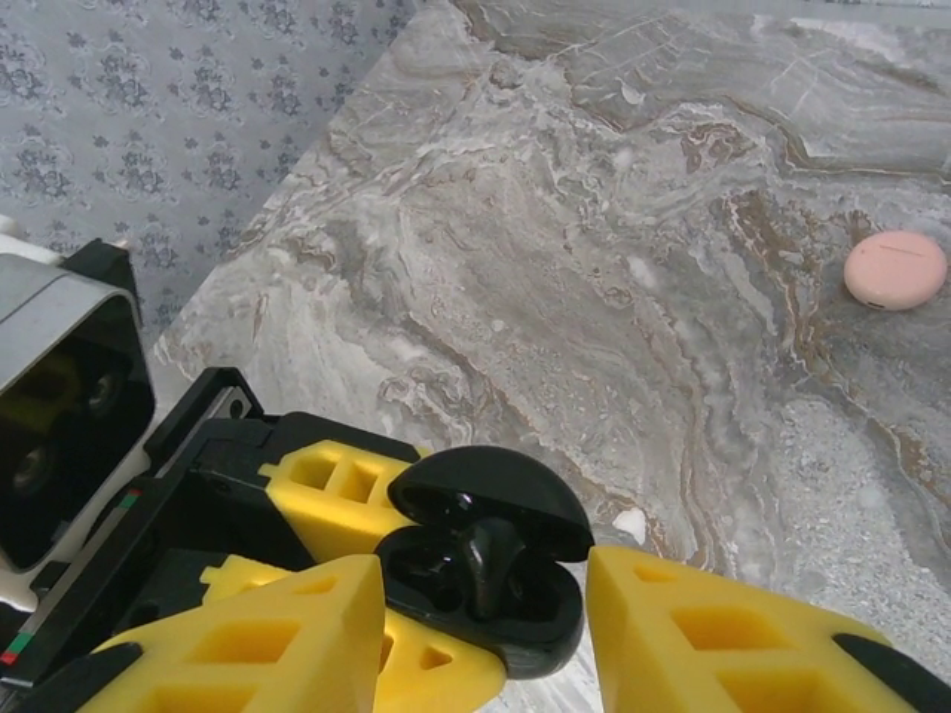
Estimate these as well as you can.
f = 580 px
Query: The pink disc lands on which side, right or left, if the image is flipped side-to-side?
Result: Left
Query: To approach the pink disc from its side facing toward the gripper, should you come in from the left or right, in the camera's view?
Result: Left
